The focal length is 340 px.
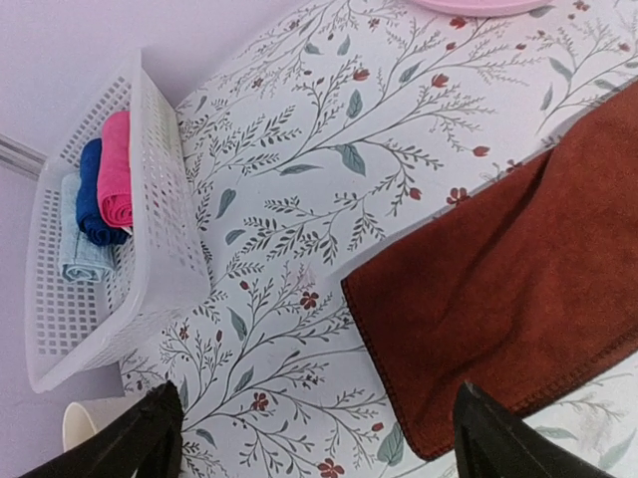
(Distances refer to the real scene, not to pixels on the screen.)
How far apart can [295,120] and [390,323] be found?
20.1 centimetres

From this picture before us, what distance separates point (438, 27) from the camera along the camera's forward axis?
259 millimetres

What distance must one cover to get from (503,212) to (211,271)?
24.4 cm

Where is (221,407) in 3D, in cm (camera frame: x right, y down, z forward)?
(-7.9, 14.6, 25.4)

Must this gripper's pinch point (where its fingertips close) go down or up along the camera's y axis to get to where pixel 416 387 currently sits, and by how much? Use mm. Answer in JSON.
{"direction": "down", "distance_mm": 39}

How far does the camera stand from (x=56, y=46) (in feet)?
0.953

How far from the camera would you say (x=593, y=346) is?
0.459ft

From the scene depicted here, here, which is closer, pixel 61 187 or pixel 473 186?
pixel 473 186

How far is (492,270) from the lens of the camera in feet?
0.585

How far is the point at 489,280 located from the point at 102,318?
41.3 centimetres

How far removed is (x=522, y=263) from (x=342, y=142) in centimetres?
16.7

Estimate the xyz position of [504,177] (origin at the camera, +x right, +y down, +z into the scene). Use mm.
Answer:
(122, -36, 194)

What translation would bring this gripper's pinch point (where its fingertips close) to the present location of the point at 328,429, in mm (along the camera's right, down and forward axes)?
(8, 83, 115)

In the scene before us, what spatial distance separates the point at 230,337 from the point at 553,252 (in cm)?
24.7

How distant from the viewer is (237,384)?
0.829ft

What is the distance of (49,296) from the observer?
32.0cm

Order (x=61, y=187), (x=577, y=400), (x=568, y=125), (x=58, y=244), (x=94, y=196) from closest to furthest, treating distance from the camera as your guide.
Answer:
(x=577, y=400) < (x=568, y=125) < (x=94, y=196) < (x=58, y=244) < (x=61, y=187)

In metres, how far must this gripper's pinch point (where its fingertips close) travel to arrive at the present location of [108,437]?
0.060

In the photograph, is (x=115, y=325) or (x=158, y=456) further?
(x=115, y=325)

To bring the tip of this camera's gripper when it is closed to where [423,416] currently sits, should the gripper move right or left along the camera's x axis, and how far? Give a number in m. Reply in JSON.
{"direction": "right", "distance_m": 0.062}

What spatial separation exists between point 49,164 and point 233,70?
0.315 metres

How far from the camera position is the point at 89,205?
1.063 ft

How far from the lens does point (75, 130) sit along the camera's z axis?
0.381 m

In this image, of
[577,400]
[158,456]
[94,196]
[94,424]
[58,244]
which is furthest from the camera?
[58,244]

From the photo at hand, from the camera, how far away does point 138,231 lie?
0.646 ft

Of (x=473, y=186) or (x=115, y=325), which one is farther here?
(x=473, y=186)

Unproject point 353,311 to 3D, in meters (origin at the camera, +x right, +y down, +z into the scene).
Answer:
(0.024, 0.049, 0.211)
